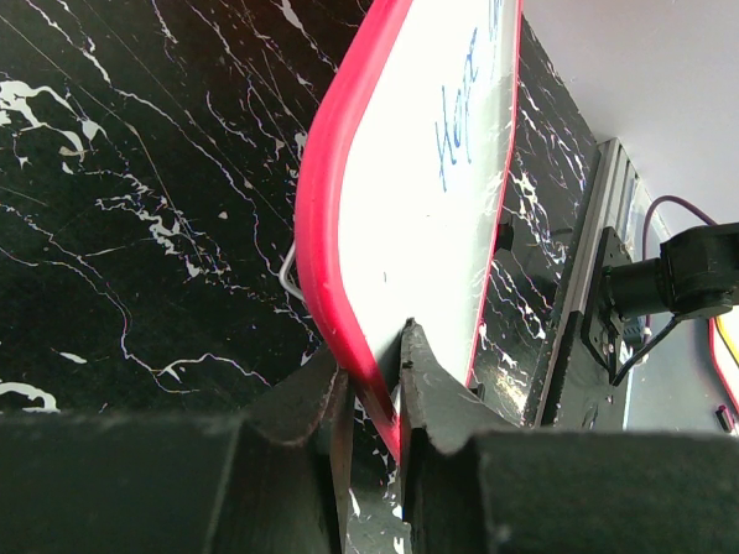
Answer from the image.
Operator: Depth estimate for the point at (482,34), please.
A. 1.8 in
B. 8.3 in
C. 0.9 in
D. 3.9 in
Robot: B. 8.3 in
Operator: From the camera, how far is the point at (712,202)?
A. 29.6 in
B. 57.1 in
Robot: A. 29.6 in
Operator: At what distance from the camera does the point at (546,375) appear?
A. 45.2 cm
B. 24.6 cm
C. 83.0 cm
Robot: A. 45.2 cm
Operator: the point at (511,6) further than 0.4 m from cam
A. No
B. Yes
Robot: A. No
